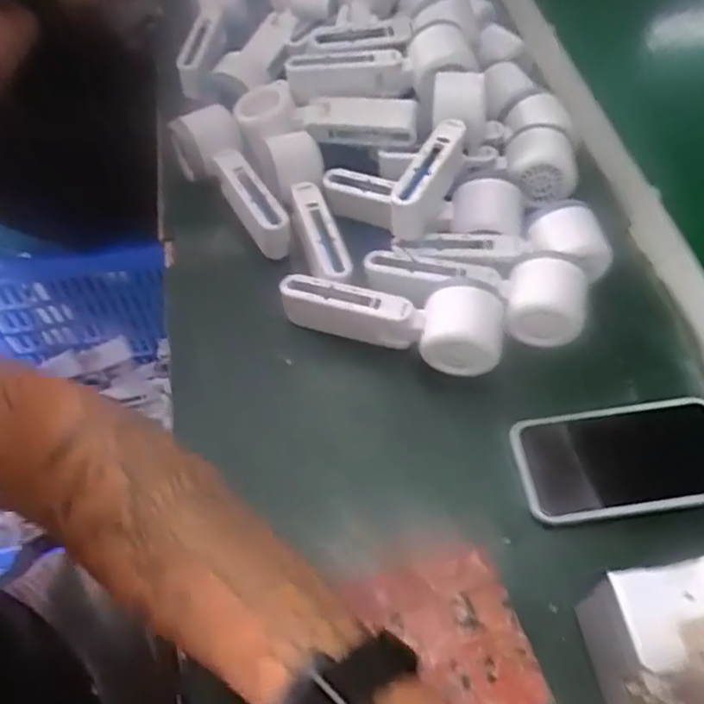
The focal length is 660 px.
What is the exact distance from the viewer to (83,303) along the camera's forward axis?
1028 millimetres

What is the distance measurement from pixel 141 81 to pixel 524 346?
0.489 meters

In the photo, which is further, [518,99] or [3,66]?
[3,66]

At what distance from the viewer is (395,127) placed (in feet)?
1.820

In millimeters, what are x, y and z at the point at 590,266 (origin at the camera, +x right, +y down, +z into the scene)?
(182, -65, 505)

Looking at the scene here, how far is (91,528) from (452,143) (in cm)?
36.8

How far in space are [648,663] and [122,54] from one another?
66.7 centimetres

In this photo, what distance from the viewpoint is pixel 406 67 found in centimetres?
56.6

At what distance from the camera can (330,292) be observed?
0.493 m

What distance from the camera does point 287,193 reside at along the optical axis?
552 millimetres

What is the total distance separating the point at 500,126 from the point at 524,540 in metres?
0.352

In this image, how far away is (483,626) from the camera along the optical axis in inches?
14.43

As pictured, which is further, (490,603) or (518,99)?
(518,99)

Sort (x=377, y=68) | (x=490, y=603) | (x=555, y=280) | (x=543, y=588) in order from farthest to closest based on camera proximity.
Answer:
(x=377, y=68) → (x=555, y=280) → (x=543, y=588) → (x=490, y=603)

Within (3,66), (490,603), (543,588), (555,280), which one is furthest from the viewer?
(3,66)

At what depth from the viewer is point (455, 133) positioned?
507mm

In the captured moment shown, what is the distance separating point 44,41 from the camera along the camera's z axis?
659 mm

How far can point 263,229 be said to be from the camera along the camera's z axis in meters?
0.533

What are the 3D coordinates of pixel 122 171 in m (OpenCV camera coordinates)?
(-0.301, -0.237, 0.872)

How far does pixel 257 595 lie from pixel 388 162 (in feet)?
1.288

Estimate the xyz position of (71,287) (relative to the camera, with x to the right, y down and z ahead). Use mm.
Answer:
(-421, -96, 995)

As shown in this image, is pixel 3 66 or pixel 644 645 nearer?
pixel 644 645

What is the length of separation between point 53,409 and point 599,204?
0.444 meters
